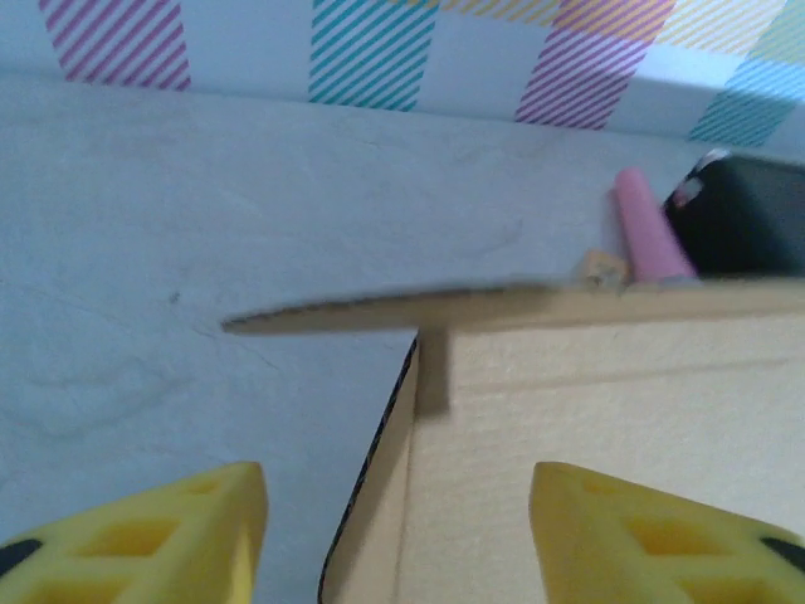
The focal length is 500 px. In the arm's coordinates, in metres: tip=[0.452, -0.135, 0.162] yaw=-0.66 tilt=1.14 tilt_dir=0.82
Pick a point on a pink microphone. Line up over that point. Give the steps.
Pink microphone: at (658, 257)
Going straight down, the gripper lands at: (332, 599)
Gap right in the picture ≈ 0.187 m
Gap up in the picture ≈ 0.185 m
Picture right, in the arm's axes = (cos(yaw), sin(yaw)) = (cos(-0.66), sin(-0.66)) = (0.790, -0.613)
Picture up, in the arm's axes = (-sin(yaw), cos(yaw)) = (0.613, 0.790)
Move = gap right · picture right + gap up · picture up = 0.187 · (0.790, -0.613) + 0.185 · (0.613, 0.790) = (0.261, 0.032) m
New position = tip + move = (0.452, -0.135) + (0.261, 0.032) = (0.713, -0.103) m
Distance to move = √(0.261² + 0.032²) = 0.263 m
Lined up to begin with (within 0.02 m)? 0.263 ≥ 0.02, so no
